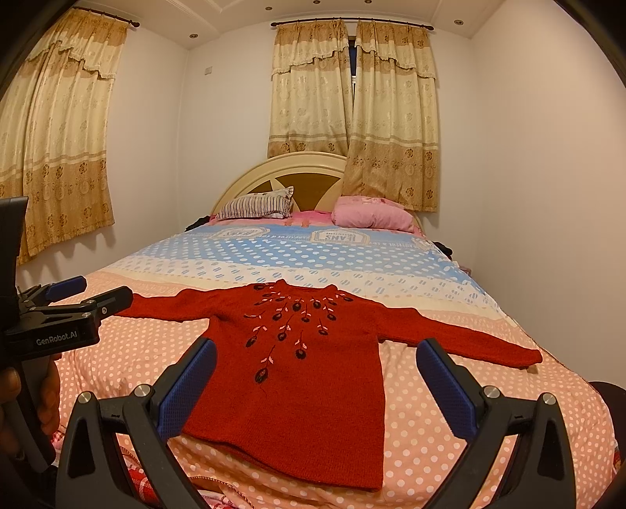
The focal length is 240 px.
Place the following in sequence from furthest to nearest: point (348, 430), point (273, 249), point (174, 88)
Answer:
point (174, 88) > point (273, 249) > point (348, 430)

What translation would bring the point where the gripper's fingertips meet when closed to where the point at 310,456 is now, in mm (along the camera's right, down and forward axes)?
(-7, 185, 97)

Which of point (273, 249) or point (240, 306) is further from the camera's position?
point (273, 249)

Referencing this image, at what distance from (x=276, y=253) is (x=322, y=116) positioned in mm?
1492

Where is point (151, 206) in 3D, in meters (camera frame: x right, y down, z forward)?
(-1.575, -0.615, 1.873)

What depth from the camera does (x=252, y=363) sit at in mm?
378

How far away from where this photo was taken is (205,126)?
76.60 inches

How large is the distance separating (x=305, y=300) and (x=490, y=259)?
1.890 m

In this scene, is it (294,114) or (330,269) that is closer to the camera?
(330,269)

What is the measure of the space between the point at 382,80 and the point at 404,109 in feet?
1.096

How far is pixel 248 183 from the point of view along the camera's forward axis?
2.043 m

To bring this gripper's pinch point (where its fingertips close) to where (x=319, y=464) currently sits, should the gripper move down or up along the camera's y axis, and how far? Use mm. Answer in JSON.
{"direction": "down", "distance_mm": 189}

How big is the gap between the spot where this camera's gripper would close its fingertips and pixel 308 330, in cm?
35.3

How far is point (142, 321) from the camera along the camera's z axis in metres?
0.468

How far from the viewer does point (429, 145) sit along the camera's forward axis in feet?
5.501

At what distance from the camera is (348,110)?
5.609 ft

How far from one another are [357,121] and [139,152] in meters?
1.945

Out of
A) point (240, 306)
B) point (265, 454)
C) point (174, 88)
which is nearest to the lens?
point (265, 454)

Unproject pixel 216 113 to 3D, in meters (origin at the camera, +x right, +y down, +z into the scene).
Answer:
(-0.994, -1.566, 1.892)

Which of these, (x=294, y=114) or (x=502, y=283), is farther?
(x=294, y=114)

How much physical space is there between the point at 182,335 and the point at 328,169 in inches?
70.57

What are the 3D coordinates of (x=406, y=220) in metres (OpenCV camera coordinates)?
(0.600, -0.330, 1.496)

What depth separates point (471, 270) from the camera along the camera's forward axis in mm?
2005

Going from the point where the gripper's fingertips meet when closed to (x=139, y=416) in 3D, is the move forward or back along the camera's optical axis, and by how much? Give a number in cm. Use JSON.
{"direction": "back", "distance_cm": 7.8}

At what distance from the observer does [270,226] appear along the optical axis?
4.927 feet

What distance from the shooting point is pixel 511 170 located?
1.261 m

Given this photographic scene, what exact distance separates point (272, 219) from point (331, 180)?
61.5 cm
